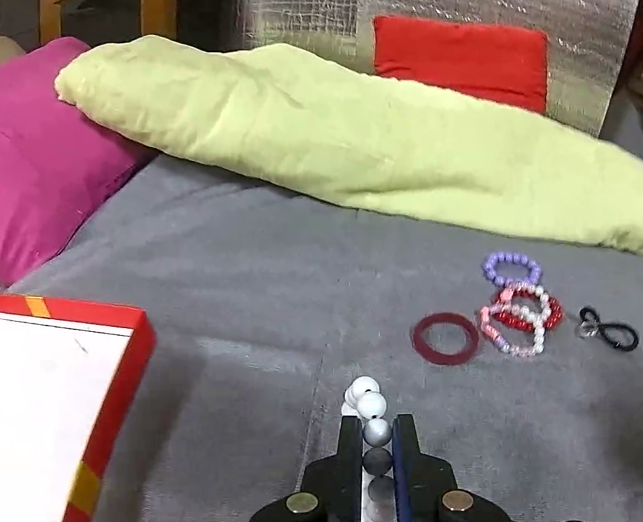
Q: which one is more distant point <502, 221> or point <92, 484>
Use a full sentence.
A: Between point <502, 221> and point <92, 484>, the object deeper in the scene is point <502, 221>.
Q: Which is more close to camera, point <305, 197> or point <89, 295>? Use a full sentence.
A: Between point <305, 197> and point <89, 295>, the lens is nearest to point <89, 295>.
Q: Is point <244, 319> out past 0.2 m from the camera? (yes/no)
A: Yes.
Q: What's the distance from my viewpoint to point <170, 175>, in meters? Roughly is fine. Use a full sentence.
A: Point <170, 175> has a depth from the camera of 0.46 m.
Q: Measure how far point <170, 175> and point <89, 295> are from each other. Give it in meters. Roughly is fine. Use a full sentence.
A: The 3D distance between point <170, 175> and point <89, 295> comes to 0.20 m.
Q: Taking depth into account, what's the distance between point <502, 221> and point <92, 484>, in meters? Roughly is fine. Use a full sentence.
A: In the real scene, point <502, 221> and point <92, 484> are separated by 0.44 m, point to point.
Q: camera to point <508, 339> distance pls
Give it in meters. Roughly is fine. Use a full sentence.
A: Point <508, 339> sits 0.27 m from the camera.
